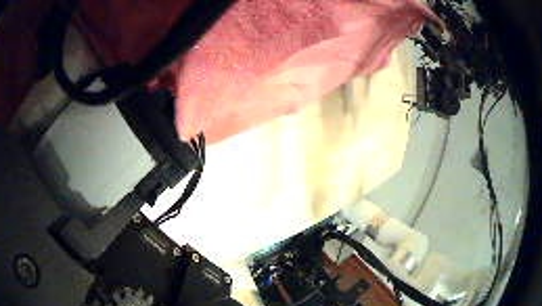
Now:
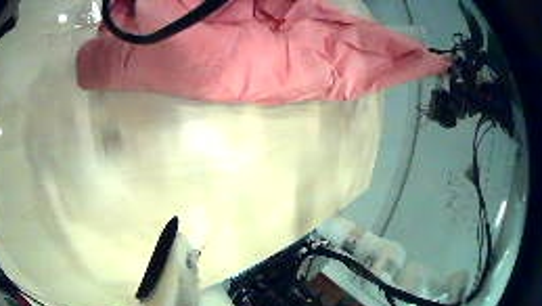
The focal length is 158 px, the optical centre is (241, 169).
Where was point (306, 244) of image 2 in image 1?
[331, 226]
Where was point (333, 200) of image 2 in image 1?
[355, 183]
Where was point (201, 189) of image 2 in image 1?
[217, 179]
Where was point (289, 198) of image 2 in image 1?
[304, 182]
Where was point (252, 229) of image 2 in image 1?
[268, 211]
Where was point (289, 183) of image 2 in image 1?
[303, 168]
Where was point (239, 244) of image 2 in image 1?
[257, 224]
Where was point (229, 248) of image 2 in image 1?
[247, 227]
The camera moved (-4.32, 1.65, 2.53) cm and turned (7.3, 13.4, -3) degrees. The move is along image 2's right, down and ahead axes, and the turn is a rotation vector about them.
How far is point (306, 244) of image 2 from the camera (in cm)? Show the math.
Match in image 1: (331, 226)
Lens distortion: too large to triangulate
Depth by eye ≈ 51.3 cm
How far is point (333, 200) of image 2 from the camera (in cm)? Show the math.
Match in image 1: (355, 183)
Lens distortion: too large to triangulate
Depth by eye ≈ 43.0 cm
